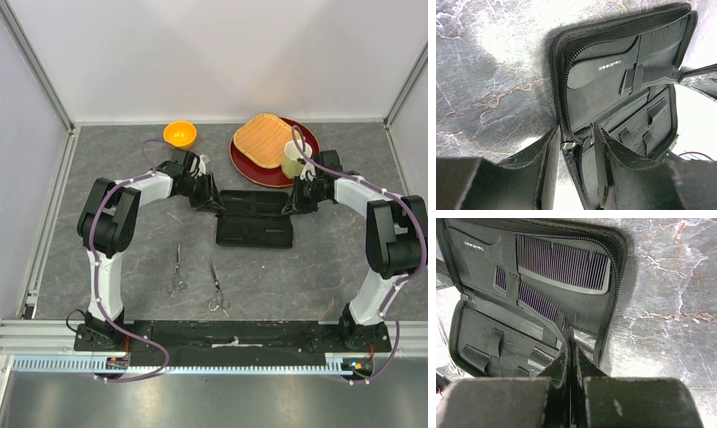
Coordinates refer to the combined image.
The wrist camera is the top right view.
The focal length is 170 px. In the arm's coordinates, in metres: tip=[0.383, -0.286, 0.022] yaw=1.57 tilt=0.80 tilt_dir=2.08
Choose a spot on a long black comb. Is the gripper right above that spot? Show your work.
Long black comb: pixel (655, 74)
Going straight down, the gripper lands at: (573, 124)
Gap right in the image ≈ 0.131 m
Gap up in the image ≈ 0.016 m
Image right, in the arm's axes = (cos(yaw), sin(yaw)) = (cos(1.57), sin(1.57)) = (0.001, 1.000)
Image up, in the arm's axes = (-sin(yaw), cos(yaw)) = (-1.000, 0.001)
Move = gap right * image right + gap up * image up = 0.131 * (0.001, 1.000) + 0.016 * (-1.000, 0.001) = (-0.016, 0.131) m
New position = tip + move = (0.383, -0.286) + (-0.016, 0.131) = (0.367, -0.155) m
Length of the move = sqrt((-0.016)^2 + 0.131^2) = 0.132 m
Lined up (within 0.02 m)? 0.132 >= 0.02, so no
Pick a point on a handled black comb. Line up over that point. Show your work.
Handled black comb: pixel (607, 70)
Going straight down, the gripper lands at: (573, 124)
Gap right in the image ≈ 0.036 m
Gap up in the image ≈ 0.043 m
Image right, in the arm's axes = (cos(yaw), sin(yaw)) = (cos(1.57), sin(1.57)) = (0.001, 1.000)
Image up, in the arm's axes = (-sin(yaw), cos(yaw)) = (-1.000, 0.001)
Move = gap right * image right + gap up * image up = 0.036 * (0.001, 1.000) + 0.043 * (-1.000, 0.001) = (-0.043, 0.036) m
New position = tip + move = (0.383, -0.286) + (-0.043, 0.036) = (0.340, -0.250) m
Length of the move = sqrt((-0.043)^2 + 0.036^2) = 0.056 m
Already lined up (within 0.02 m)? 0.056 >= 0.02, so no
